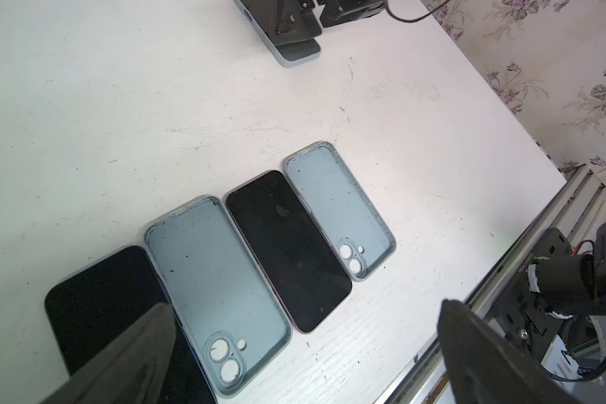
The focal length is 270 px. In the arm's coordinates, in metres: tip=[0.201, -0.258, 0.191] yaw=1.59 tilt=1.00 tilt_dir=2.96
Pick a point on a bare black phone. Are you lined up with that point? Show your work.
Bare black phone: pixel (106, 313)
Where the gripper would land if lowered straight down: (245, 323)
Error right in the picture ≈ -0.107 m
Error up in the picture ≈ 0.006 m
Picture right, in the arm's axes = (cos(yaw), sin(yaw)) = (cos(1.59), sin(1.59)) = (-0.019, 1.000)
Picture up, in the arm's axes = (-sin(yaw), cos(yaw)) = (-1.000, -0.019)
Move = error right · picture right + error up · picture up = -0.107 · (-0.019, 1.000) + 0.006 · (-1.000, -0.019) = (-0.004, -0.107) m
Goal = tip + move = (0.201, -0.258) + (-0.004, -0.107) = (0.197, -0.365) m
Distance to move = √((-0.004)² + (-0.107)²) = 0.107 m
Lined up (within 0.02 m)? 0.107 ≥ 0.02, so no
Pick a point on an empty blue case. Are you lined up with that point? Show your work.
Empty blue case: pixel (215, 292)
Where the gripper would land if lowered straight down: (245, 323)
Error right in the picture ≈ -0.029 m
Error up in the picture ≈ 0.023 m
Picture right, in the arm's axes = (cos(yaw), sin(yaw)) = (cos(1.59), sin(1.59)) = (-0.019, 1.000)
Picture up, in the arm's axes = (-sin(yaw), cos(yaw)) = (-1.000, -0.019)
Move = error right · picture right + error up · picture up = -0.029 · (-0.019, 1.000) + 0.023 · (-1.000, -0.019) = (-0.022, -0.029) m
Goal = tip + move = (0.201, -0.258) + (-0.022, -0.029) = (0.179, -0.287) m
Distance to move = √((-0.022)² + (-0.029)²) = 0.036 m
Lined up (within 0.02 m)? 0.036 ≥ 0.02, so no
